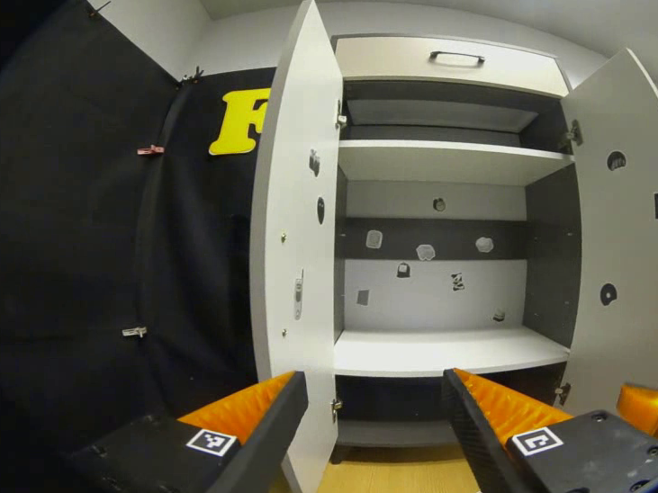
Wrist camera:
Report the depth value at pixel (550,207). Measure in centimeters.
About 50.8 centimeters.

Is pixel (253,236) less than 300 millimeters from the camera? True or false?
true

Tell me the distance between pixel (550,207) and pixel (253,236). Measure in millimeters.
That's roughly 634 millimeters.

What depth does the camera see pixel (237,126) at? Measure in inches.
That's 37.3 inches.

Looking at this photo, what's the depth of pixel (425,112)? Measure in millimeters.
Its depth is about 605 millimeters.

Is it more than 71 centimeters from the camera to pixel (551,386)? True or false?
false

